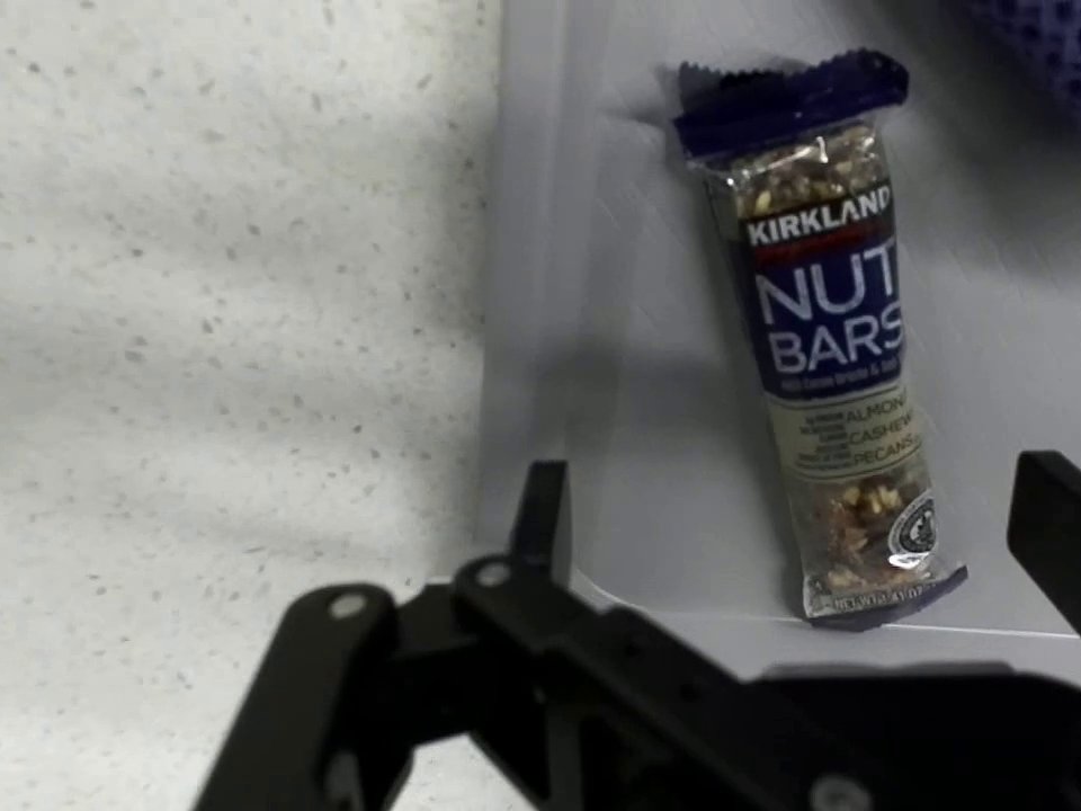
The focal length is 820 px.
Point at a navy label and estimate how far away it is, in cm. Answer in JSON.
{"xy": [822, 266], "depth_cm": 17.2}
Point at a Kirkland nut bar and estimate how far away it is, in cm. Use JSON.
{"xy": [777, 127], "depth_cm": 16.2}
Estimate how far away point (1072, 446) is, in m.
0.221
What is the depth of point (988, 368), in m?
0.208
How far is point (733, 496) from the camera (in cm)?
22.3
